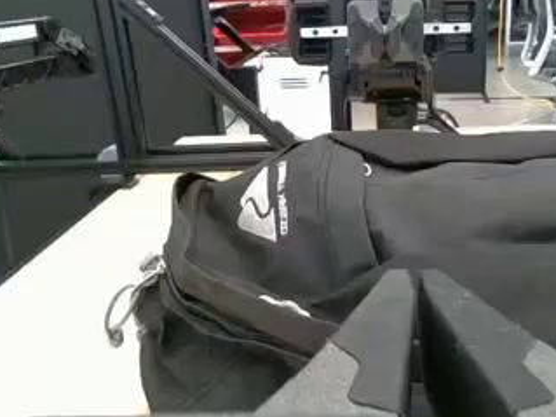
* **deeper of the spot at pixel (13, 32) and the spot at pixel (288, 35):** The spot at pixel (13, 32)
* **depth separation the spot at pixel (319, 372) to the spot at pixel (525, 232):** 18.7 cm
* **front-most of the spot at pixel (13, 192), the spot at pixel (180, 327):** The spot at pixel (180, 327)
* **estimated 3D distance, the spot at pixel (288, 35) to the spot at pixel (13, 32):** 39.8 cm
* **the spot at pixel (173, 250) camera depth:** 30.9 cm
